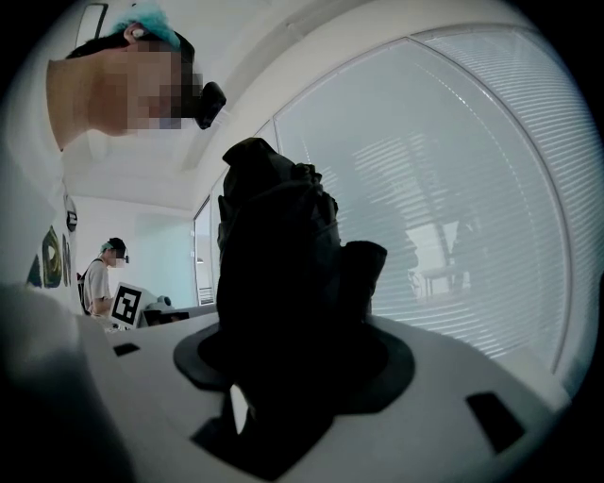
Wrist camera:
(1) Depth to point 400,144, please.
A. 86.6 centimetres
B. 41.5 centimetres
C. 180.7 centimetres
D. 377.3 centimetres
Solution: B
(2) Could you figure out which of point 377,305 and point 290,155 is farther away?
A. point 290,155
B. point 377,305
Solution: A
(3) How far does point 283,127 lie from the point of view of this shot?
A. 82.4 centimetres
B. 57.7 centimetres
C. 117.5 centimetres
D. 40.5 centimetres
Solution: A
(4) Checking: how far is point 194,171 from my camera right now?
A. 194.8 centimetres
B. 121.1 centimetres
C. 46.8 centimetres
D. 75.3 centimetres
Solution: A
(5) Of the two, point 418,153 and point 215,180, which is closest to the camera?
A. point 215,180
B. point 418,153
Solution: B
